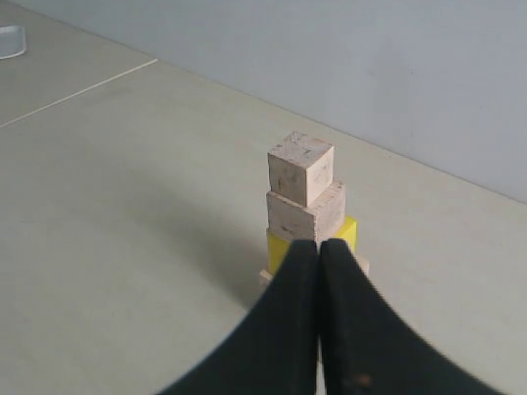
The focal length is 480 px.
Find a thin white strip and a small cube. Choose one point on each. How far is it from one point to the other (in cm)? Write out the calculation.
Thin white strip: pixel (153, 61), depth ≈ 106.5 cm
Small cube: pixel (301, 160), depth ≈ 40.0 cm
Offset across the image ≈ 39.0 cm
Depth offset = 106.5 - 40.0 = 66.5 cm
Straight-line distance = √(offset across the image² + depth offset²) = √(39.0² + 66.5²) = 77.1 cm
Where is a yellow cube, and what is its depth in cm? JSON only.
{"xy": [347, 232], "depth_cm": 44.3}
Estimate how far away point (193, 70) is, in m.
1.014
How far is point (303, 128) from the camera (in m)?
0.843
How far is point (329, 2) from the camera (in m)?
0.725
